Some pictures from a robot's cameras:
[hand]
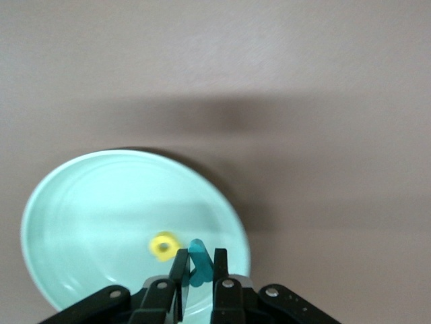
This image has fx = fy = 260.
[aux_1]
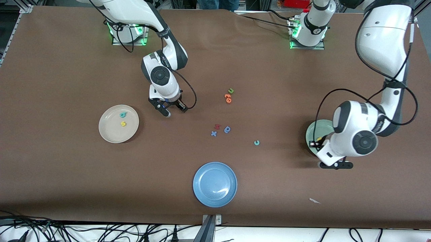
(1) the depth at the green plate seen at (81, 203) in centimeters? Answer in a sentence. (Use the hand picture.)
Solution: I'd estimate 23.3 cm.
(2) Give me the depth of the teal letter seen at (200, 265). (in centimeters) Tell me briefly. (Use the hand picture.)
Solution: About 15.0 cm.
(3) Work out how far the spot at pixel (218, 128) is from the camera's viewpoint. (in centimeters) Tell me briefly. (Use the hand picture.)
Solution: Maybe 21.4 cm.
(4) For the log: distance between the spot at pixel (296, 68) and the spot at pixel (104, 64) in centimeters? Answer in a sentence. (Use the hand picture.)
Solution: The distance is about 14.9 cm.
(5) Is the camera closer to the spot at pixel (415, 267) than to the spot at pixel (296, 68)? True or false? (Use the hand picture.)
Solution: false
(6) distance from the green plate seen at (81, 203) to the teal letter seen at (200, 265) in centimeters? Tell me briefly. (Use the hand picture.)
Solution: Around 14.1 cm.
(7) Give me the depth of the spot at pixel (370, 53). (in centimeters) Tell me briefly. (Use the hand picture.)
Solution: Roughly 19.1 cm from the viewpoint.
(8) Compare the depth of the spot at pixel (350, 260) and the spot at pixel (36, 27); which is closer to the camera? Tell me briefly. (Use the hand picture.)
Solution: The spot at pixel (36, 27), I think.
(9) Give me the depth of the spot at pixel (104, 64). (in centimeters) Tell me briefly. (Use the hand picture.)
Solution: 20.4 cm.
